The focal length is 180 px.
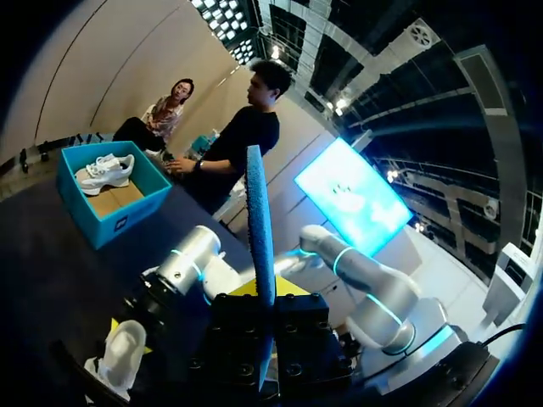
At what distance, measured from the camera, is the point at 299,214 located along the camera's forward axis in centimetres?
207.8

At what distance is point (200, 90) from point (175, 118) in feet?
2.989

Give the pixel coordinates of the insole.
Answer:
[259,230]

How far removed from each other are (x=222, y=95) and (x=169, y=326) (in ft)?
8.667

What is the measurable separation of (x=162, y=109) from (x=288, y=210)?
181.2 centimetres

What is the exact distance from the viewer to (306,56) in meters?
3.934

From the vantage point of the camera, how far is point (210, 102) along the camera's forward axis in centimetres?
216.4

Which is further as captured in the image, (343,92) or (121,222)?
(343,92)

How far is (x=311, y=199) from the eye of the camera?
165.6 cm

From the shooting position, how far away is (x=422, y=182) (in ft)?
14.298

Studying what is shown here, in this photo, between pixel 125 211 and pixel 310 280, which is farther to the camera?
pixel 310 280

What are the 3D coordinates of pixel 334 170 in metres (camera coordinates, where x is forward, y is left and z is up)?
(1.560, -0.596, 0.338)

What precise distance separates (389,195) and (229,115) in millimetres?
2137

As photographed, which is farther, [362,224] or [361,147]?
[361,147]

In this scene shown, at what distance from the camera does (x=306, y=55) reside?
3892 mm

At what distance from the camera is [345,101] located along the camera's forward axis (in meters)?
4.799

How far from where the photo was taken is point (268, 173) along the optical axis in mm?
2129

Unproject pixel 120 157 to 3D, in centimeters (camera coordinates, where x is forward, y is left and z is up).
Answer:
(54.8, 64.4, 21.6)
